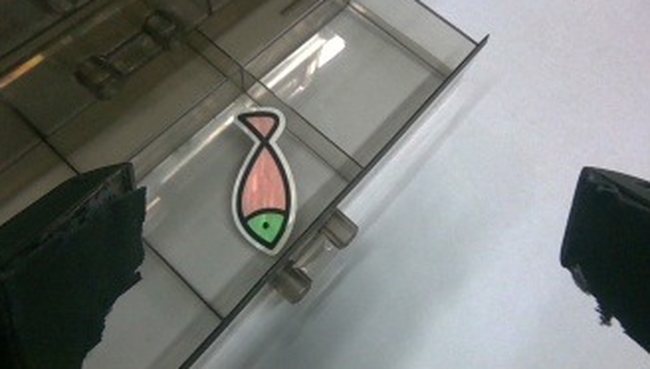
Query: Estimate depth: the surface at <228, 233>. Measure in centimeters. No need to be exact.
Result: The camera sees the surface at <228, 233> at a depth of 17 centimeters.
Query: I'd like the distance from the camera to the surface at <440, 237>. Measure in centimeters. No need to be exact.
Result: The distance from the camera to the surface at <440, 237> is 18 centimeters.
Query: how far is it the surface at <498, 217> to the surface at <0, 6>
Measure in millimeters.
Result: The Euclidean distance from the surface at <498, 217> to the surface at <0, 6> measures 179 millimeters.
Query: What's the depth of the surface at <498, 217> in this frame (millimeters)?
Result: Relative to the camera, the surface at <498, 217> sits at a depth of 181 millimeters.
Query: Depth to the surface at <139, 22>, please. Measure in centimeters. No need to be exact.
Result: The surface at <139, 22> sits 13 centimeters from the camera.
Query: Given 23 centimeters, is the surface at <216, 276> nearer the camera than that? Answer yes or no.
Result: yes
